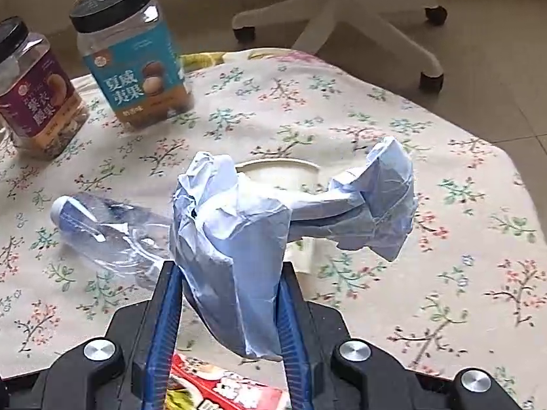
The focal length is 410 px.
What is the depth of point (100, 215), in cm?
33.4
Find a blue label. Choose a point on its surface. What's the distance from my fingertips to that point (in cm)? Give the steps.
Where the fingertips would meet: at (233, 287), depth ≈ 12.9 cm
Blue label: at (137, 74), depth ≈ 41.7 cm
Forward = object depth − fingertip depth = 41.7 − 12.9 = 28.8 cm
Right of the fingertips ≈ -10.0 cm
Down from the fingertips ≈ -14.6 cm
Distance = √(forward² + right² + down²) = √(28.8² + (-10.0)² + (-14.6)²) = 33.8 cm
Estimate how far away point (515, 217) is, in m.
0.273
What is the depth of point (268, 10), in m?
0.959
